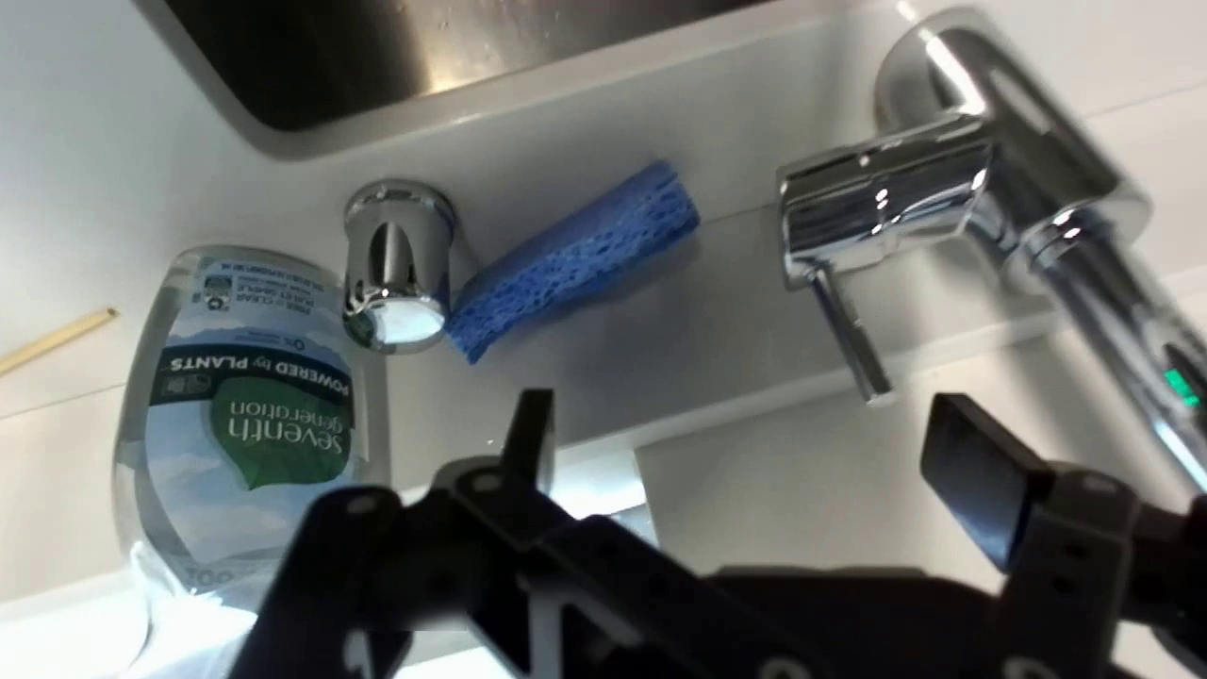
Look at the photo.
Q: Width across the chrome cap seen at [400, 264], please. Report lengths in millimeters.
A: Maybe 40 millimeters.
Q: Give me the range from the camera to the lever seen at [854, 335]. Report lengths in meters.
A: 0.244 meters or so.
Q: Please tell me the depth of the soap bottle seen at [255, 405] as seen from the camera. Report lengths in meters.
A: Maybe 0.259 meters.
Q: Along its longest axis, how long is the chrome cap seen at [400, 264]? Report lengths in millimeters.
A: I make the chrome cap seen at [400, 264] about 73 millimeters.
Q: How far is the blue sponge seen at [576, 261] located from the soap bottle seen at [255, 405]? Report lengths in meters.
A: I'd say 0.132 meters.
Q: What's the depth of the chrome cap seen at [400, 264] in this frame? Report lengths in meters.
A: Close to 0.274 meters.
